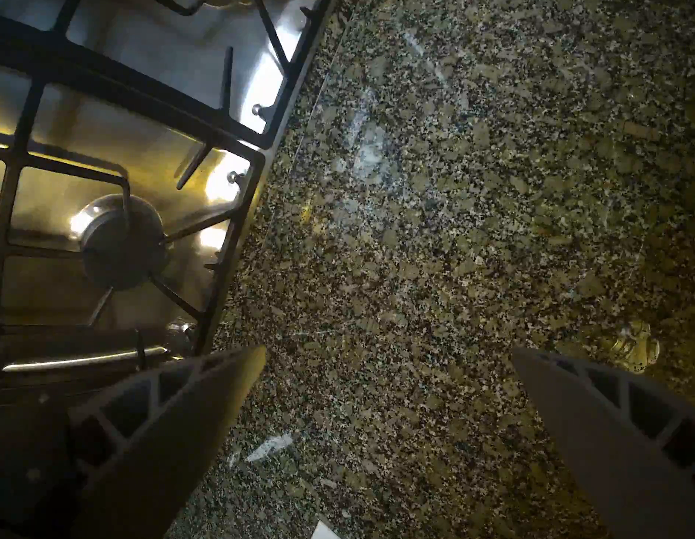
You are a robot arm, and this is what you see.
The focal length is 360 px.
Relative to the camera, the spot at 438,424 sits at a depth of 0.350 m.
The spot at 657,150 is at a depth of 0.248 m.
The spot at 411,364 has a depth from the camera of 0.371 m.
